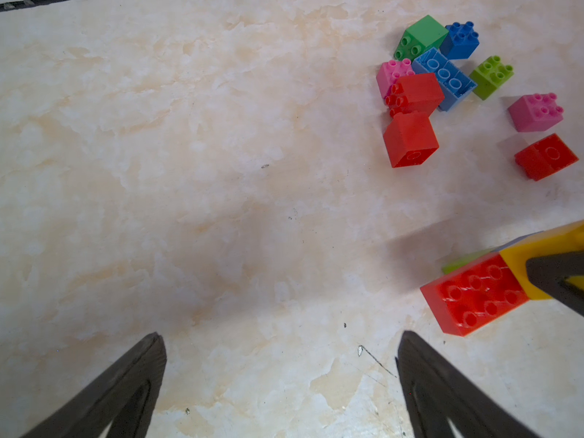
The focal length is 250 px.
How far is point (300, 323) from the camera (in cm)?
21.0
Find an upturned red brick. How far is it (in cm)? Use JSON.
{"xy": [545, 156], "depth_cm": 23.9}
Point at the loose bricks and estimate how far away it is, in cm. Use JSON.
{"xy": [428, 76], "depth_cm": 25.5}
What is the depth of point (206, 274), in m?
0.221
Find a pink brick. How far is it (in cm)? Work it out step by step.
Position in the image: (536, 111)
Edges: (533, 94), (538, 131)
Span in pixels = √((538 − 533)² + (131 − 94)²) = 37 px
Actual span ≈ 3.8 cm
Depth = focal length × actual span / span in pixels = 250 × 3.8 / 37 = 25.7 cm
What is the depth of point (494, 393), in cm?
19.5
